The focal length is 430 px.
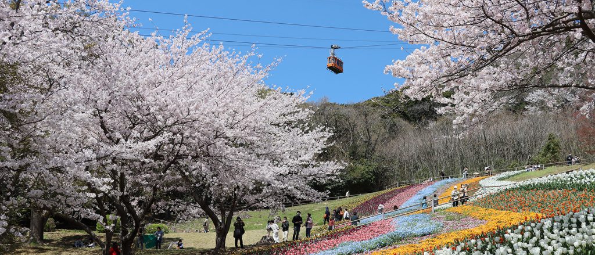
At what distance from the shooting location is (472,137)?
42719 millimetres

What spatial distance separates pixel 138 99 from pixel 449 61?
7303mm

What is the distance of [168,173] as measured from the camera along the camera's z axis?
1141 cm

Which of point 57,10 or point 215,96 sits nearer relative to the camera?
point 57,10

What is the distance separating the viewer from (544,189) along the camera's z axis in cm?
1741

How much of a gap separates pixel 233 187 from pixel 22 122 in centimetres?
863

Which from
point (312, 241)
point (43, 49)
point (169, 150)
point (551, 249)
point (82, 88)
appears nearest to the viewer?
point (551, 249)

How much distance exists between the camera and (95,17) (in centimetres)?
908

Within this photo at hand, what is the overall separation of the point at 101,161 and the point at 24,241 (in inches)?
184

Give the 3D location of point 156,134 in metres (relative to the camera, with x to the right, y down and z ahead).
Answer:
(-3.30, 0.16, 10.03)

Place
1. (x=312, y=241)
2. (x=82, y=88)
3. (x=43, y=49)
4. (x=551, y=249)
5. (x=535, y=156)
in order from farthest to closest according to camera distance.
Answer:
(x=535, y=156) > (x=312, y=241) > (x=82, y=88) > (x=43, y=49) > (x=551, y=249)

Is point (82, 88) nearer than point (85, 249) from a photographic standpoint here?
Yes

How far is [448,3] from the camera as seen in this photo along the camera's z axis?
7.57 metres

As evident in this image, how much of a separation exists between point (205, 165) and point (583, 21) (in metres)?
8.75

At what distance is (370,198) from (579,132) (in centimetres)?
1868

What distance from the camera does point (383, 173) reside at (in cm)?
4759

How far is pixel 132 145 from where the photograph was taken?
8578 mm

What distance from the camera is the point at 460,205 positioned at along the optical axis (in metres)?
20.0

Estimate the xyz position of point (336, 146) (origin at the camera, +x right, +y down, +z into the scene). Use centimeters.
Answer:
(426, 211, 4719)

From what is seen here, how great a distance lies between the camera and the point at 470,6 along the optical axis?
701 centimetres

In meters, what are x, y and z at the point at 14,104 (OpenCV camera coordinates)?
(-4.39, -0.35, 6.65)

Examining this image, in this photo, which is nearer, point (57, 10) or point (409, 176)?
point (57, 10)

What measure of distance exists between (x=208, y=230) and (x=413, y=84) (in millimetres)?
20717
